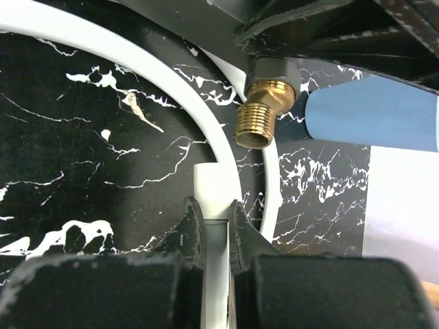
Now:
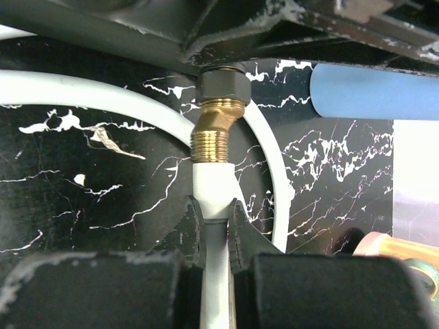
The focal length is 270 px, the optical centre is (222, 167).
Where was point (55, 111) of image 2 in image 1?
[98, 68]
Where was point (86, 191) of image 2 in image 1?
[108, 147]
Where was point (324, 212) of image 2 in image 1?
[305, 227]
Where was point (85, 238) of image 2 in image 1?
[99, 190]
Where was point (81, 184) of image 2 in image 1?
[106, 139]
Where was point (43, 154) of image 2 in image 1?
[80, 102]
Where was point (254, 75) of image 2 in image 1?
hidden
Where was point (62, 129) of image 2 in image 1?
[101, 85]
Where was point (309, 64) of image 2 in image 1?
[307, 89]
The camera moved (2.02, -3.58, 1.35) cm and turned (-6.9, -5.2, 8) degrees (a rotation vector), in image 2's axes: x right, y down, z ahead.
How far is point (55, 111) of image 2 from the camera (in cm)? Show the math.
In image 1: (98, 68)
Lens distortion: small
With the camera's turn undone = (98, 68) rotated by (6.9, 5.2, -8) degrees = (107, 51)
Parallax in y = 51 - 111 = -60 px
Pixels from centre = 51 - 167 = -116 px
Depth = (focal length * move down - pixels from centre * move ahead) / parallax = (270 * (-3.58) - (-116) * 1.35) / (-60) = (-966.6 - (-156.6)) / (-60) = -810 / (-60) = 13.5 cm
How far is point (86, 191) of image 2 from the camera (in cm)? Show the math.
In image 1: (108, 147)
Lens distortion: small
With the camera's turn undone = (108, 147) rotated by (6.9, 5.2, -8) degrees = (131, 129)
Parallax in y = 129 - 191 = -62 px
Pixels from centre = 129 - 167 = -38 px
Depth = (focal length * move down - pixels from centre * move ahead) / parallax = (270 * (-3.58) - (-38) * 1.35) / (-62) = (-966.6 - (-51.3)) / (-62) = -915.3 / (-62) = 14.8 cm
